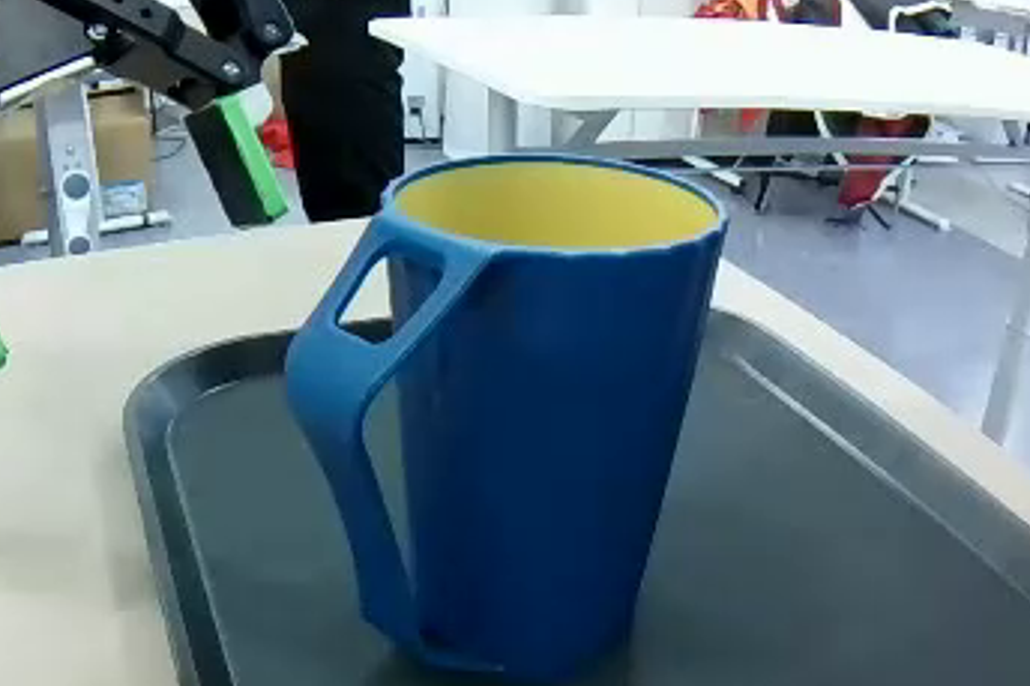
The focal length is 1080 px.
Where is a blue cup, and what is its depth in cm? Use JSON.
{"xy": [549, 277], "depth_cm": 20.6}
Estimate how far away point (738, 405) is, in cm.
40.2
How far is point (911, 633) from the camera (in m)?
0.284
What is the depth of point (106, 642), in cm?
29.6
